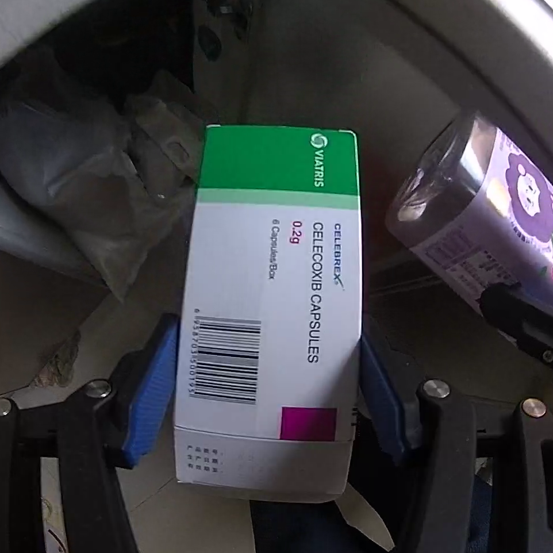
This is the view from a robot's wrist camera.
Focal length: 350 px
width (the medicine box at (273, 302)) (inches) ... 2
